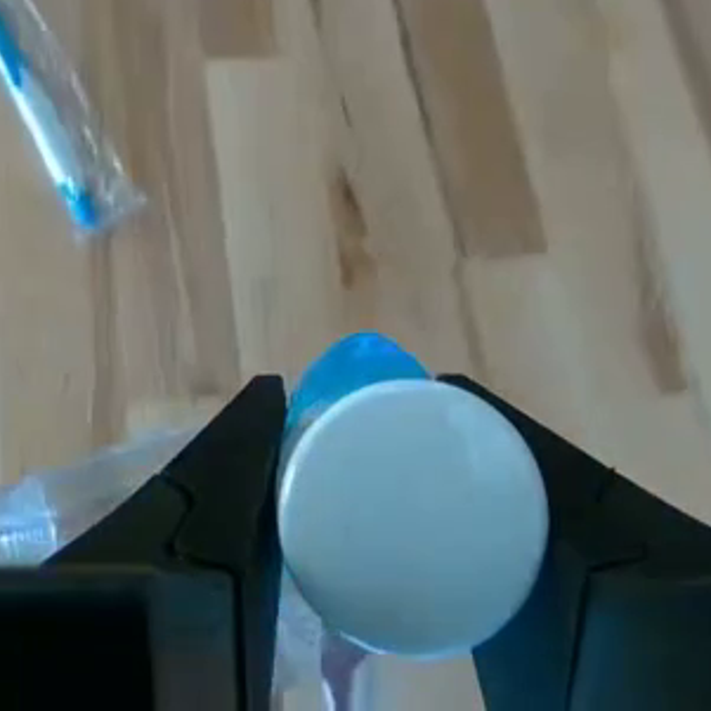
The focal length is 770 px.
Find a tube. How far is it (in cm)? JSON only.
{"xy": [409, 516], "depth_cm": 6.7}
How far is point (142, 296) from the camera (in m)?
0.30
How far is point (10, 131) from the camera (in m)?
0.31
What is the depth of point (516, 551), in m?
0.07
